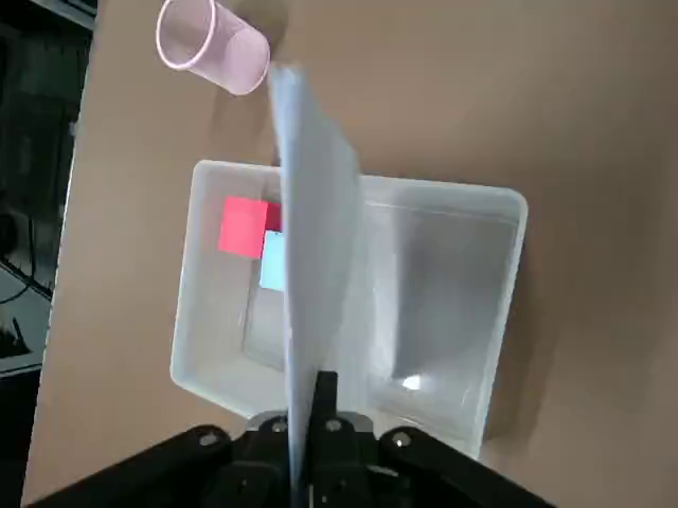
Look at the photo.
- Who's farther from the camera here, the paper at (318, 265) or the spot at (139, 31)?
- the spot at (139, 31)
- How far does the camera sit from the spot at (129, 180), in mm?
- 636 mm
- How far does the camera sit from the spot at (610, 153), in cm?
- 33.6 cm
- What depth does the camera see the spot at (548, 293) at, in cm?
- 35.9 cm
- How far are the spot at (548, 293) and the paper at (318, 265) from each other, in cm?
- 29.6 cm
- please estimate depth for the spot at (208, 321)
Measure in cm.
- 47.1 cm
